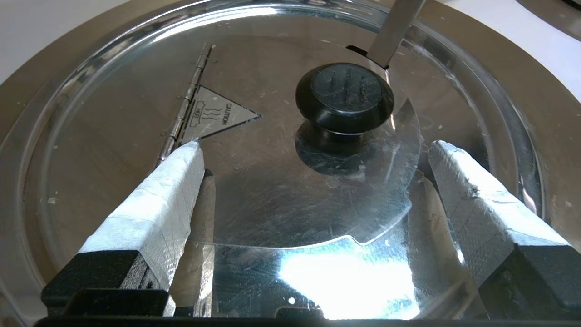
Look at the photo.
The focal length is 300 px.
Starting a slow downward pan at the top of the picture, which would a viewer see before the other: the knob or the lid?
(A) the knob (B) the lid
(A)
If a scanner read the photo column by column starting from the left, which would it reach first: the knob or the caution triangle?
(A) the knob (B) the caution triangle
(B)
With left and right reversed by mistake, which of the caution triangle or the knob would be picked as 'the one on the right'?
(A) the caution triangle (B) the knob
(A)
